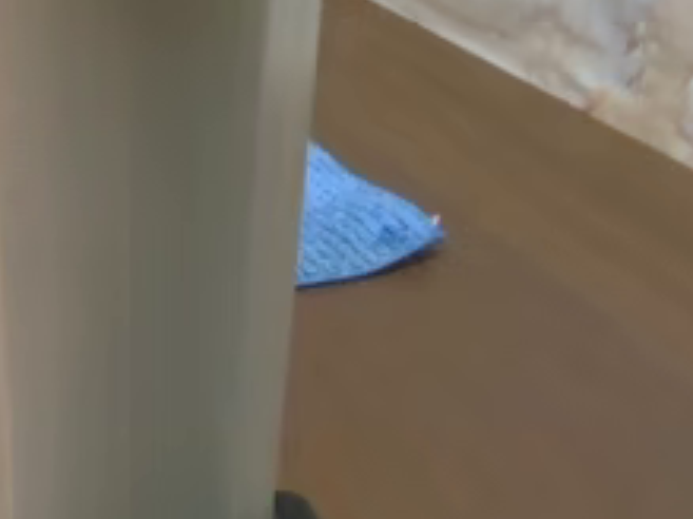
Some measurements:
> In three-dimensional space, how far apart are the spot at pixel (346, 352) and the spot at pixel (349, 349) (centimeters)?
Straight line: 0.3 cm.
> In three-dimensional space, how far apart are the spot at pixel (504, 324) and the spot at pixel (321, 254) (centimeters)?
Straight line: 8.6 cm.
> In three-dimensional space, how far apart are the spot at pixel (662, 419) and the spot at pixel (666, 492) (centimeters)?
Straight line: 4.1 cm.
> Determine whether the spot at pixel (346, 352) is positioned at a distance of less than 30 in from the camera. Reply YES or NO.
YES
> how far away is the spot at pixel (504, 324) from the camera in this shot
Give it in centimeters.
It's roughly 46.9 cm from the lens.
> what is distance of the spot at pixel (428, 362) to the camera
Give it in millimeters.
Approximately 438 mm.
